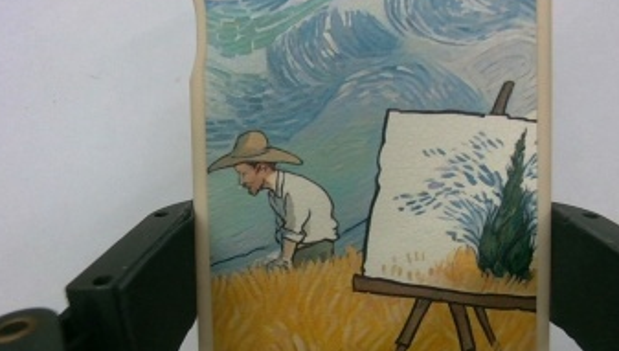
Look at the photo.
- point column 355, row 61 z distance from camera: 7.8 cm
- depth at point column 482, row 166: 7.6 cm
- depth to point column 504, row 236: 7.6 cm
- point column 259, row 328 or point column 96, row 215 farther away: Point column 96, row 215
